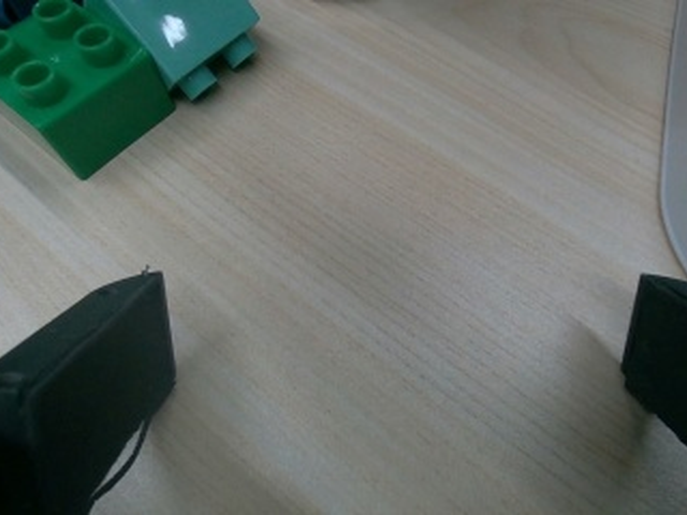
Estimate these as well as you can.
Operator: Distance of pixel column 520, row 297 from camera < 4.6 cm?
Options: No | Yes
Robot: No
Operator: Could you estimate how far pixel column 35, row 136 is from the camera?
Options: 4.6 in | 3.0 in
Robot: 4.6 in
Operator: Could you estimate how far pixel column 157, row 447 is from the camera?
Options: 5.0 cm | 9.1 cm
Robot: 9.1 cm
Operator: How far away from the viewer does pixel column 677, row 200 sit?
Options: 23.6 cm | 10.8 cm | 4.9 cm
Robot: 10.8 cm
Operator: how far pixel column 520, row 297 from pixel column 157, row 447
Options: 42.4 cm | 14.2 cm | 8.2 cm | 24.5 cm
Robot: 8.2 cm
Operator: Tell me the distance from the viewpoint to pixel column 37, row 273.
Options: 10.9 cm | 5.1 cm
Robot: 10.9 cm
